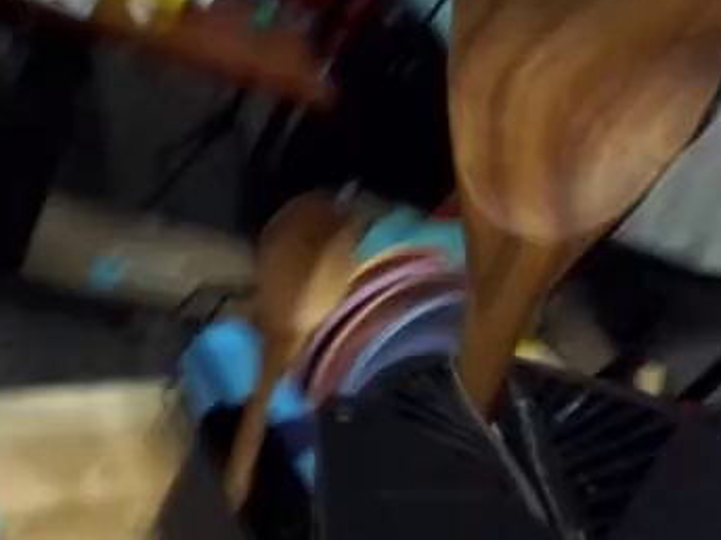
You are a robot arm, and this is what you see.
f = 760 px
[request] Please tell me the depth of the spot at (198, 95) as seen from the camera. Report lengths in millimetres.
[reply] 3355 mm.
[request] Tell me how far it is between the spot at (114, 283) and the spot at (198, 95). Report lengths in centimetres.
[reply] I'd say 162.3 cm.
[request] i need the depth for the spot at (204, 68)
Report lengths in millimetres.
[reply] Roughly 1533 mm from the viewpoint.
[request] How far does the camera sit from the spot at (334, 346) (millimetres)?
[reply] Roughly 536 mm.
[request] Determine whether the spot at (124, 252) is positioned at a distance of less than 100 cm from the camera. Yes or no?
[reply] No
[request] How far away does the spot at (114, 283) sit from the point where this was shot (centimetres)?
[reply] I'd estimate 194.8 cm.
